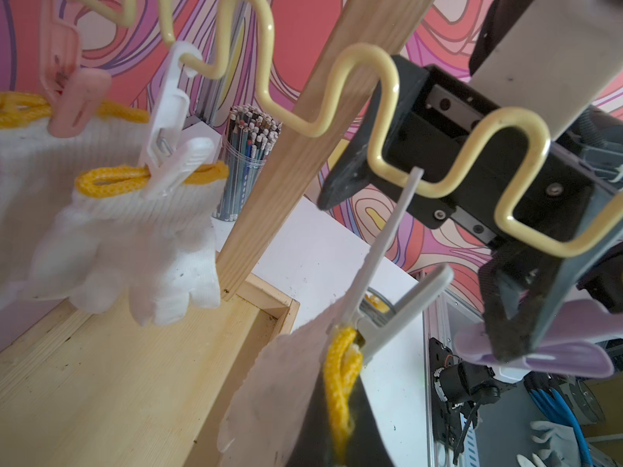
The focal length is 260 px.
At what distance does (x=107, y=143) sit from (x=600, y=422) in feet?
9.704

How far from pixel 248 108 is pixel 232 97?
27.6 cm

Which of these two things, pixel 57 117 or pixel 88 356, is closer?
pixel 57 117

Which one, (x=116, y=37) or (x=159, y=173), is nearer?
(x=159, y=173)

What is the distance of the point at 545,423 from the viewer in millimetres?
585

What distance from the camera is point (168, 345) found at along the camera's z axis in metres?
0.356

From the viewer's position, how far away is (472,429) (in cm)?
51.7

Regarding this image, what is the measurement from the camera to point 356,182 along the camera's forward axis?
0.463 feet

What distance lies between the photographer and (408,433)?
1.465ft

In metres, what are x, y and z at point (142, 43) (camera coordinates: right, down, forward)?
(-0.260, -0.277, 0.429)

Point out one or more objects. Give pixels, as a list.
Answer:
- pink clip (74, 101)
- wavy bar (519, 113)
- purple clip (568, 355)
- grey clip (403, 318)
- white clip (171, 150)

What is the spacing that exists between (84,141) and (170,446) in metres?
0.299

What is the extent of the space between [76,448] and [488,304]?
0.379 meters

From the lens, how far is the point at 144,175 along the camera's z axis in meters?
0.163

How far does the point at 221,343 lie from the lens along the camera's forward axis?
0.388 m

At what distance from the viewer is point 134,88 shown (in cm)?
46.5

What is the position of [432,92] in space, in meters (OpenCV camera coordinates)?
(0.070, -0.076, 0.142)
